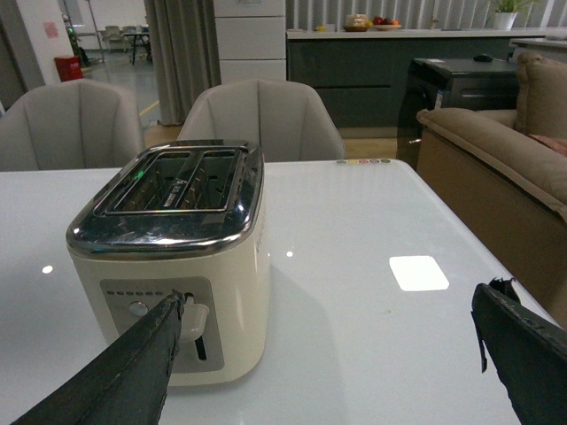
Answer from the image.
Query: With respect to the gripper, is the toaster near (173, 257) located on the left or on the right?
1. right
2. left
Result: 2. left
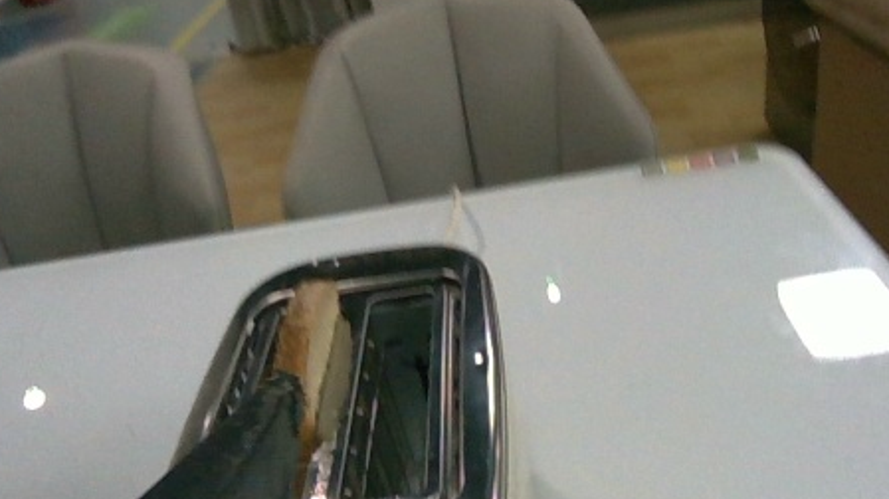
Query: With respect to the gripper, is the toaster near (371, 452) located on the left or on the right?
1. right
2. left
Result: 2. left
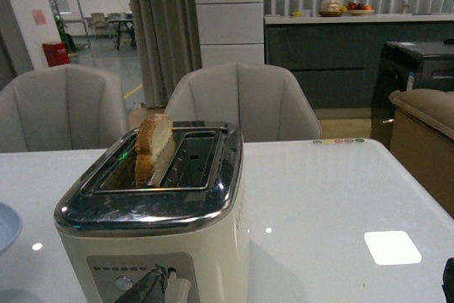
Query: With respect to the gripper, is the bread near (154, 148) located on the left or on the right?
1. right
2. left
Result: 2. left
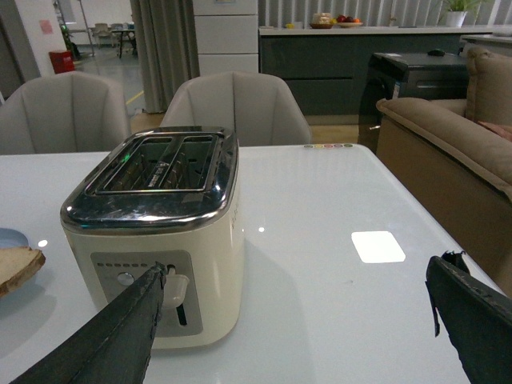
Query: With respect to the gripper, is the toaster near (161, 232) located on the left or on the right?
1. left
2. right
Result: 1. left
